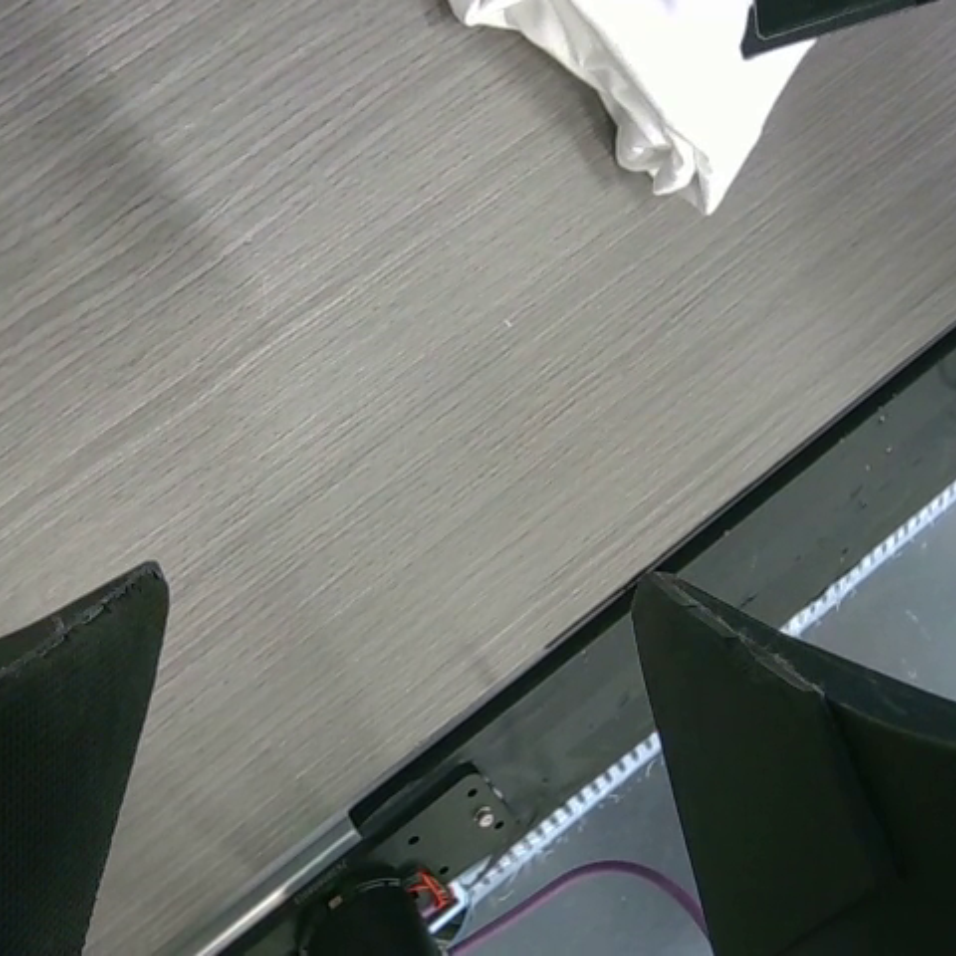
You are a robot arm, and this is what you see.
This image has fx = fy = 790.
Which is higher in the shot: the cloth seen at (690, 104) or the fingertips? the cloth seen at (690, 104)
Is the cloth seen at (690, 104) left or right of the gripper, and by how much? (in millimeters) right by 101mm
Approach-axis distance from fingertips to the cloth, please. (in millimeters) 202mm
